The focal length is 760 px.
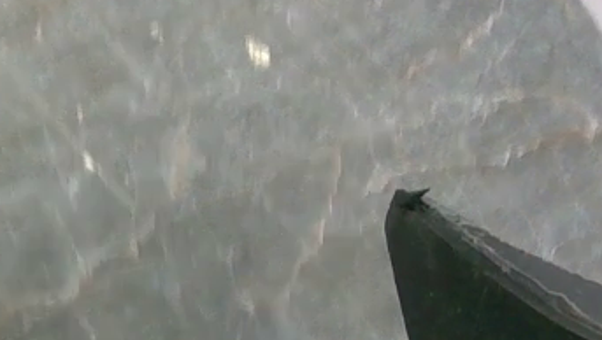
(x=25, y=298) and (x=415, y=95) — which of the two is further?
(x=415, y=95)

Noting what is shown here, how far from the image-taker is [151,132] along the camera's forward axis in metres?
0.223

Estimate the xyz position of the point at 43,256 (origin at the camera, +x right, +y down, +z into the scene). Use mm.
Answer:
(-68, 23, 195)

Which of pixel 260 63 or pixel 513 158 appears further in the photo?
pixel 513 158

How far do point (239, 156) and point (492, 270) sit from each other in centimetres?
13.2

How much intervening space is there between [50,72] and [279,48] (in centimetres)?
7.8

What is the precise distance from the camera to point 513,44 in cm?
29.7

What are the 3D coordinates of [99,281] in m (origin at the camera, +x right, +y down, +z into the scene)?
(-0.054, 0.030, 0.198)

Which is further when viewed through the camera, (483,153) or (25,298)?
(483,153)

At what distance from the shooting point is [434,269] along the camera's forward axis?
0.426ft

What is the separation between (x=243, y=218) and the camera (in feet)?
0.728

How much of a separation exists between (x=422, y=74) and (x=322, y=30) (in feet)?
0.126

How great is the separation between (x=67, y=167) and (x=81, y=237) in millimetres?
21

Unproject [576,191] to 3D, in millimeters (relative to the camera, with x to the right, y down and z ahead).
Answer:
(91, 7, 274)

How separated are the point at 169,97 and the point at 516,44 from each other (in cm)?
13.9

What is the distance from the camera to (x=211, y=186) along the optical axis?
22.3 centimetres

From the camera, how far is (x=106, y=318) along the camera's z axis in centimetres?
19.4

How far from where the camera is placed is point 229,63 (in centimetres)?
24.5

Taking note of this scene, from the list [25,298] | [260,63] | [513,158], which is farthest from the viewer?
[513,158]

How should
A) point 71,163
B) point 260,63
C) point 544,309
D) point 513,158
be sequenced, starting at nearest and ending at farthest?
point 544,309, point 71,163, point 260,63, point 513,158

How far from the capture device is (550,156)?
277mm

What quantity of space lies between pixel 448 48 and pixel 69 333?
0.556 feet

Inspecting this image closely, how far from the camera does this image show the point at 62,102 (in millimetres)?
217
